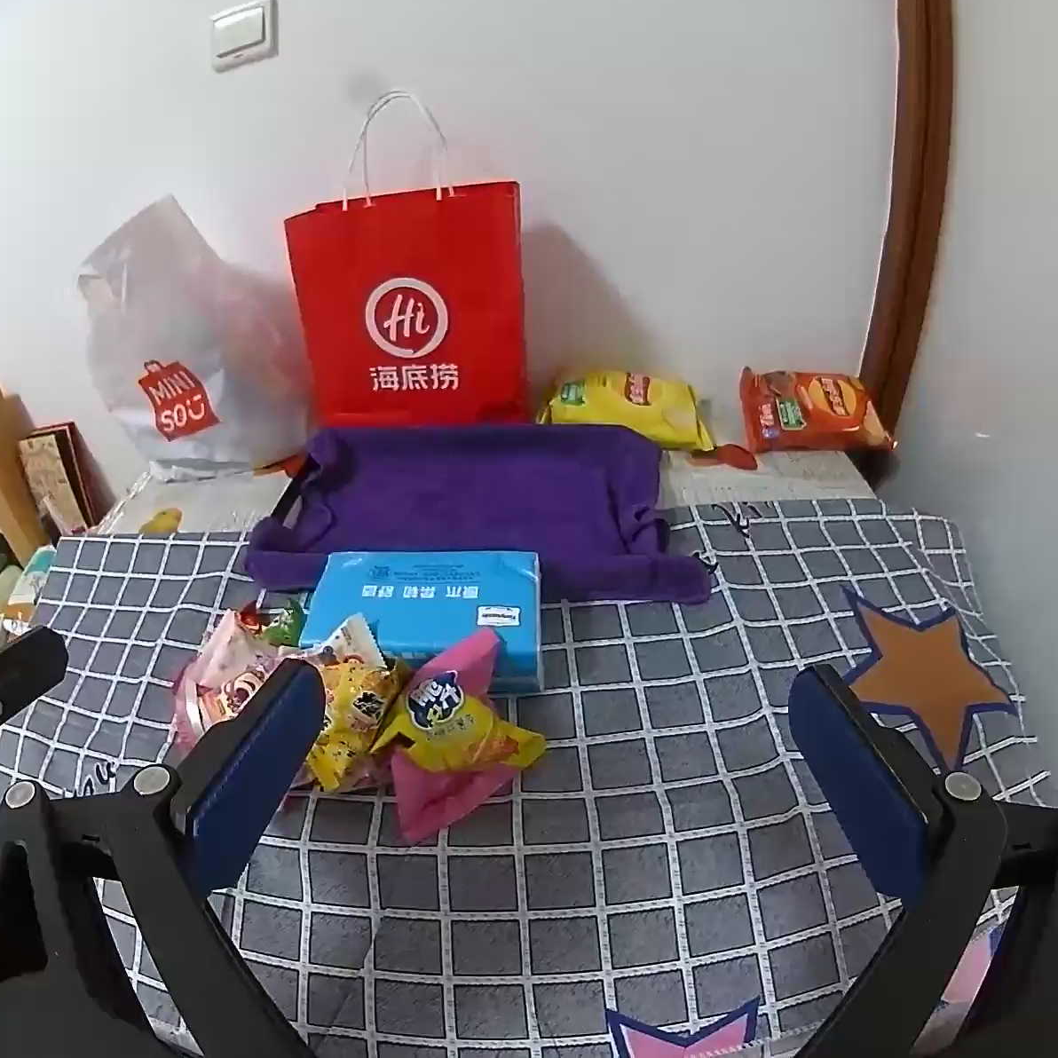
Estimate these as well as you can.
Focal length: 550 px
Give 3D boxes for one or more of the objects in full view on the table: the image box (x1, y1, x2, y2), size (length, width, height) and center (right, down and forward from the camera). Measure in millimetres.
pink snack bag: [374, 628, 545, 843], [107, 63, 69], [-46, 118, 294] mm

